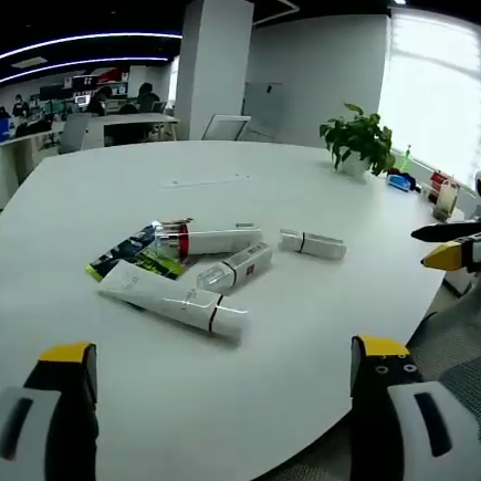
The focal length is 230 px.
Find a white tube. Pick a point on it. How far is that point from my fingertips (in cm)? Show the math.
Where the fingertips would meet: at (217, 324), depth: about 12.4 cm
White tube: at (198, 307), depth: about 23.7 cm
Forward = object depth - fingertip depth = 23.7 - 12.4 = 11.3 cm
Right of the fingertips: about -2.2 cm
Down from the fingertips: about 2.7 cm
Total distance = sqrt(forward^2 + right^2 + down^2) = sqrt(11.3^2 + (-2.2)^2 + 2.7^2) = 11.8 cm
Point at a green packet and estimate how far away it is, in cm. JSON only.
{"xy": [134, 249], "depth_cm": 34.3}
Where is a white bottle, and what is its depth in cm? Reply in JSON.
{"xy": [244, 263], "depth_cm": 30.7}
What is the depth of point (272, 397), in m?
0.180
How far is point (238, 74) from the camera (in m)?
2.581
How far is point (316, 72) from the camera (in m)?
2.334
